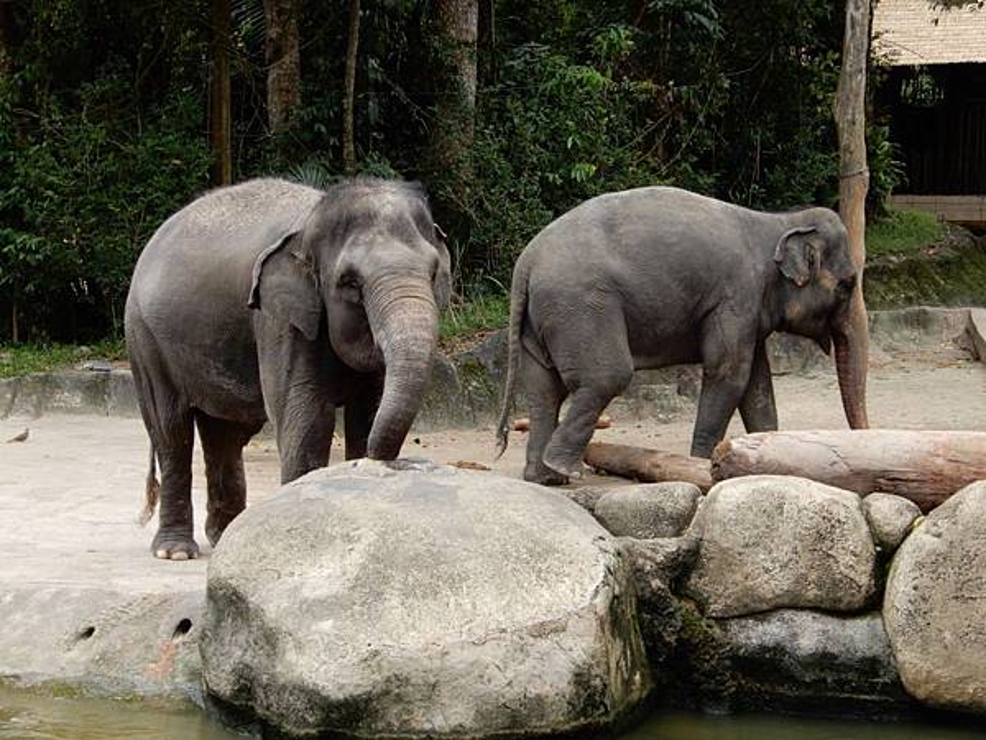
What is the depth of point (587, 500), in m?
11.113
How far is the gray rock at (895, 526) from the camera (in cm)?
1017.4
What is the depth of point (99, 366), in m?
21.502
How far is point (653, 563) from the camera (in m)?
10.129
